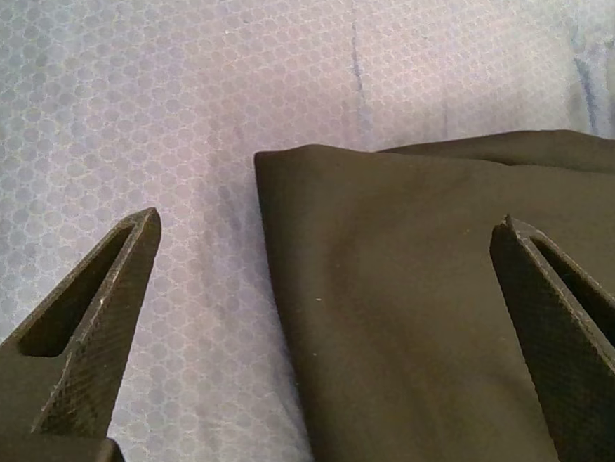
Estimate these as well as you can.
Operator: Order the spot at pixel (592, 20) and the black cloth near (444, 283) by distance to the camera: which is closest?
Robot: black cloth near (444, 283)
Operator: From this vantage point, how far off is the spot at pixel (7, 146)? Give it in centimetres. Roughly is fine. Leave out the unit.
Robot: 17
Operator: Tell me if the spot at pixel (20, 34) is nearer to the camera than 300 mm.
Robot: yes
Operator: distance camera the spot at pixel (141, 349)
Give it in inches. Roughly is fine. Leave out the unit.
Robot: 7
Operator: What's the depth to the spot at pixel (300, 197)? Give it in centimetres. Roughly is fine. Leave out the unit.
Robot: 20
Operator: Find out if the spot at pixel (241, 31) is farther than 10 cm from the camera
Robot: yes
